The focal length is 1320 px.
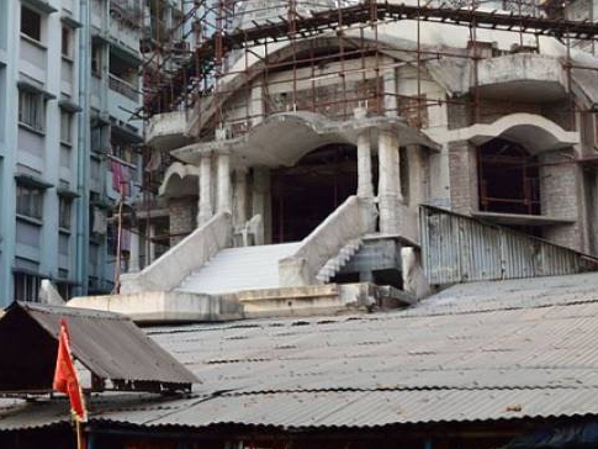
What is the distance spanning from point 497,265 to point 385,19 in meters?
7.55

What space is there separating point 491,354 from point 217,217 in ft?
44.8

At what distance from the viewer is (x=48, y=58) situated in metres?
35.3

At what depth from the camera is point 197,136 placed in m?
30.8

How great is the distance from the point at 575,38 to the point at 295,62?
701cm

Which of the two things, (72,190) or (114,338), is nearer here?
(114,338)

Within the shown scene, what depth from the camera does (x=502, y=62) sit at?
1099 inches

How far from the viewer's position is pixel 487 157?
2889 centimetres

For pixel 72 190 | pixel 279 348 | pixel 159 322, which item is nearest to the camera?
pixel 279 348

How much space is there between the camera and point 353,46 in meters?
29.0

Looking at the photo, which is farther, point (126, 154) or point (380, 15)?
point (126, 154)

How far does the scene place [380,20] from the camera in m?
29.2

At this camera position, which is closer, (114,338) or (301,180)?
(114,338)

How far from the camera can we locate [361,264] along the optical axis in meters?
24.9

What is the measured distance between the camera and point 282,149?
28361 mm

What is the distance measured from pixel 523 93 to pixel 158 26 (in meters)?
16.2

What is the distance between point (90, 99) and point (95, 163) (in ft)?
6.08

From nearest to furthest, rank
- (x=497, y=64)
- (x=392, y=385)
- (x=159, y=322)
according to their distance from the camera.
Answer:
(x=392, y=385), (x=159, y=322), (x=497, y=64)

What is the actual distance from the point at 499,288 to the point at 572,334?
284 inches

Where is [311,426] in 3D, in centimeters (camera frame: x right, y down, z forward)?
(11, 176, 1165)

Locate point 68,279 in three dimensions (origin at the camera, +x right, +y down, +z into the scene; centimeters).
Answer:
(-622, 148, 3547)

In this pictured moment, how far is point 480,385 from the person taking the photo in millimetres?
12451

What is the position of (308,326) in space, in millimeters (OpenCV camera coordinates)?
(141, 1476, 19270)
